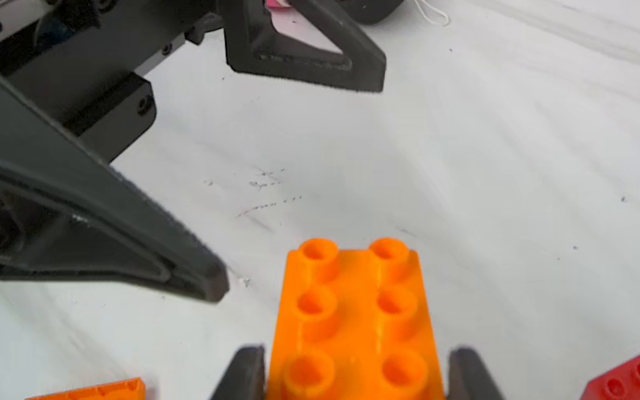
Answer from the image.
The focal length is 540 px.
I want to know how far the point at (180, 372) is from the point at (635, 227). Measure in centimetres.
~29.2 cm

How far from the camera would you say the point at (180, 372) is in centimetres?
~34.1 cm

What is the Euclidean distance between the point at (612, 354) and the point at (456, 239) in centimetres?
~10.4 cm

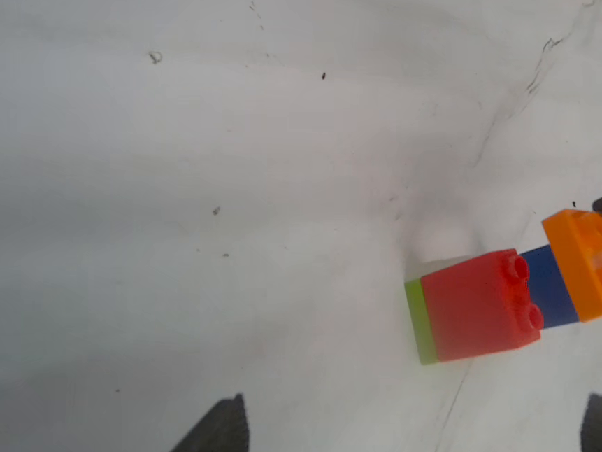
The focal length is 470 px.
I want to know how far the point at (198, 323) is from the point at (445, 163). Measure in centimetres.
~13.9 cm

How far from the camera would you say the point at (421, 187) is in centimetres?
~21.7 cm

What is the Euclidean distance between the point at (258, 316) and the point at (579, 254) in centimetres?
~10.0 cm

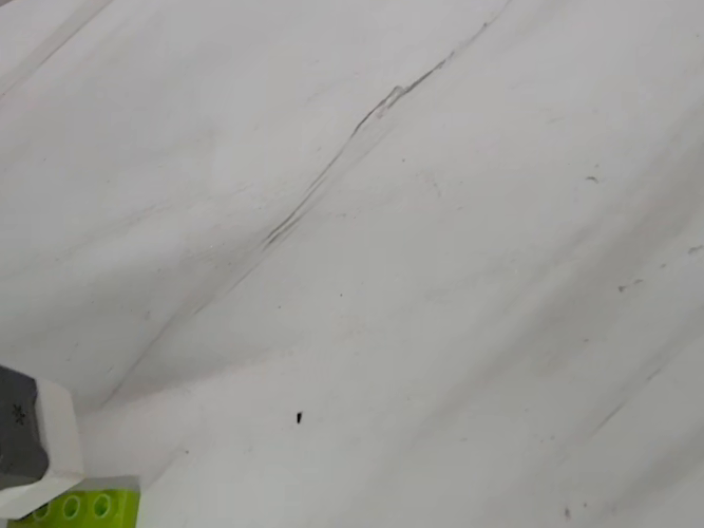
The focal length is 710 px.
I want to know how far the point at (513, 463) is from the point at (90, 107). Measure in centimetres.
~32.2 cm

How far from the camera would you say the point at (513, 463) is in centimetres?
~25.0 cm

What is the Euclidean distance between the point at (417, 173) and the point at (38, 111) in centimetres?
~27.2 cm

